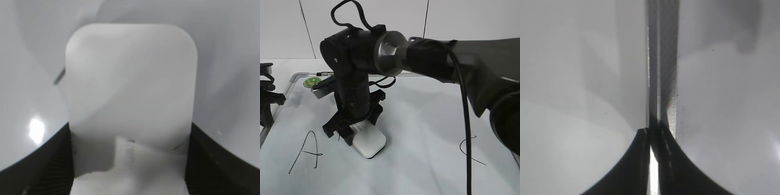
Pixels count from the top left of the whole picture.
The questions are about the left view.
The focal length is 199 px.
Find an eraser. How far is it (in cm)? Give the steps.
Pixel: (130, 85)
Edge pixels: (68, 109), (192, 109)
Span in pixels = 192 - 68 = 124 px
Real span ≈ 5.9 cm
Depth = focal length * real span / span in pixels = 199 * 5.9 / 124 = 9.5 cm
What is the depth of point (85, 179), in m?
0.105
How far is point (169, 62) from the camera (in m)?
0.090
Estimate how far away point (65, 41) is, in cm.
12.8
